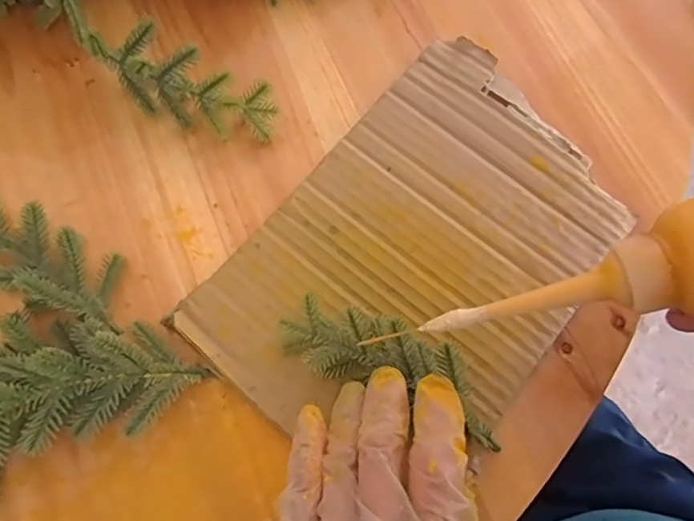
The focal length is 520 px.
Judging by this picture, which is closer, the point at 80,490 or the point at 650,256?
the point at 650,256

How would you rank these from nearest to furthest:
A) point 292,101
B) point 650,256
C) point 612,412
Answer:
1. point 650,256
2. point 292,101
3. point 612,412

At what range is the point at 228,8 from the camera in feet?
1.194

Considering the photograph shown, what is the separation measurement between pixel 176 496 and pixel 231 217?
6.03 inches

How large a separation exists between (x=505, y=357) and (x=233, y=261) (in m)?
0.159

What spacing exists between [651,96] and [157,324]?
342 millimetres

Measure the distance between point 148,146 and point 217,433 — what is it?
0.595ft

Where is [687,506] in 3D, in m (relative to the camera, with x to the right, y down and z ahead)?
(0.271, 0.195, 0.412)

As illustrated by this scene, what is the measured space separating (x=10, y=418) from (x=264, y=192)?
0.568ft

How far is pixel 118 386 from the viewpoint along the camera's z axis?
10.13 inches

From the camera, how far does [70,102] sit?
0.337m

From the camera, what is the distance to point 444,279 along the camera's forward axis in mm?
292

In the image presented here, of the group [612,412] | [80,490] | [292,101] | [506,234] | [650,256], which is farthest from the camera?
[612,412]

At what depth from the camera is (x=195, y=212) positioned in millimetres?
311

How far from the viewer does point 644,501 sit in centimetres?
41.6

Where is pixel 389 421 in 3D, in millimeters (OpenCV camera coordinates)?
(18, 68, 220)

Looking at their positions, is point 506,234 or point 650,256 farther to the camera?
point 506,234

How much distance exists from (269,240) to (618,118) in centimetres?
23.9

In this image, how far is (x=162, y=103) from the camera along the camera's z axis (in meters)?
0.323

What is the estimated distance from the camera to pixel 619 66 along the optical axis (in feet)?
1.151

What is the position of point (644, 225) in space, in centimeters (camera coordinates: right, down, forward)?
(18.0, -2.1, 31.3)

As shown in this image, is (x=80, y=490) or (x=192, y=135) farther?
(x=192, y=135)

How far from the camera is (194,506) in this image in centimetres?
25.7
